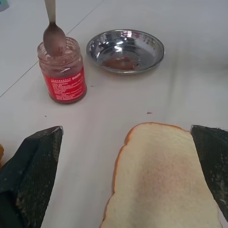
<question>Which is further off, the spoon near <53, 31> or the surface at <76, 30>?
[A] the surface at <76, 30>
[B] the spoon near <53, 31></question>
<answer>[A] the surface at <76, 30></answer>
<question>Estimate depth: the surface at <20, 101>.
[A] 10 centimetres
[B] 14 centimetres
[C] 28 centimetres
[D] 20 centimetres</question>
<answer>[C] 28 centimetres</answer>
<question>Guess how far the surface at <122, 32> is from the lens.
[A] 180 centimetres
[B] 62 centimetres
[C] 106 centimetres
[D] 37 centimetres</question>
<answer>[D] 37 centimetres</answer>
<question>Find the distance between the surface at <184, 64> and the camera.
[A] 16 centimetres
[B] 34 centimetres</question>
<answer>[B] 34 centimetres</answer>
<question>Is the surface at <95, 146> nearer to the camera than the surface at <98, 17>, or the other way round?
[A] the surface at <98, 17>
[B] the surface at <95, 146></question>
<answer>[B] the surface at <95, 146></answer>
